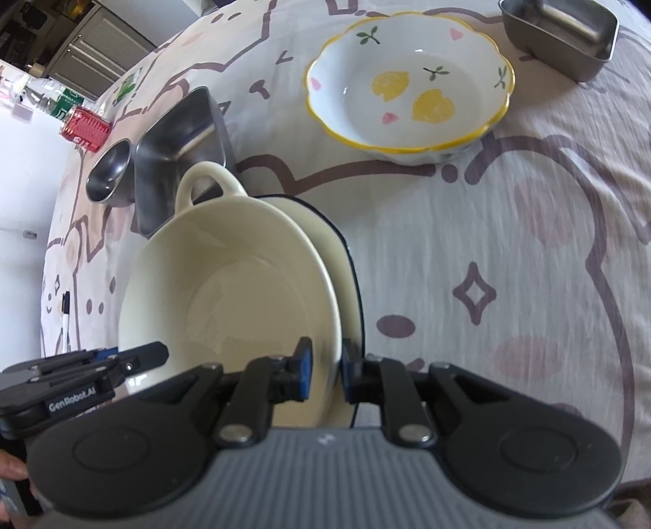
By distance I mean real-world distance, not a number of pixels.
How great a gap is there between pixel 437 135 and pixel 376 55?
0.099 m

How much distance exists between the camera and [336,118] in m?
0.208

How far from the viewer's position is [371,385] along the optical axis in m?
0.092

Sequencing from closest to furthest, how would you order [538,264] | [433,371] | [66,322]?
1. [433,371]
2. [538,264]
3. [66,322]

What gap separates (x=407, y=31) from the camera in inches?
7.42

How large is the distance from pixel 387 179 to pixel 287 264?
0.100m

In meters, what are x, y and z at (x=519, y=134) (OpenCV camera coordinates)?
(0.147, -0.107, 0.176)

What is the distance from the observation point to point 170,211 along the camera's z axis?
27.3cm

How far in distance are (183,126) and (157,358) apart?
0.241 m

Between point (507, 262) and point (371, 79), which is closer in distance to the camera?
point (507, 262)

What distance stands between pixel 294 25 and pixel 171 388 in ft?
1.312

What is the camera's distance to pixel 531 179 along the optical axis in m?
0.170

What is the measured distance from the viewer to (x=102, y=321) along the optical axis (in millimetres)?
316

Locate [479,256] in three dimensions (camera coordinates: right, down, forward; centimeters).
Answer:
(10.1, -1.2, 17.9)

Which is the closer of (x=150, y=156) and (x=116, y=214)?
(x=150, y=156)

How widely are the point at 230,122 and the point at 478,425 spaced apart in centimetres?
32.5

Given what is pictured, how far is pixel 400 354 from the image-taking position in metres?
0.189

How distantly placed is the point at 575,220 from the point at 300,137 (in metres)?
0.229

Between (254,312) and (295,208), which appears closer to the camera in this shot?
(295,208)

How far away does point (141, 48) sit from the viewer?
1.507 metres

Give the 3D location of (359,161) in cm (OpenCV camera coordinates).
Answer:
(2.6, -8.8, 22.0)

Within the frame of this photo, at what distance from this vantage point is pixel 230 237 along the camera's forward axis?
0.184 m

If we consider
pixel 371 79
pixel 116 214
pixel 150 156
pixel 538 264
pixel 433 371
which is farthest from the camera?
pixel 116 214
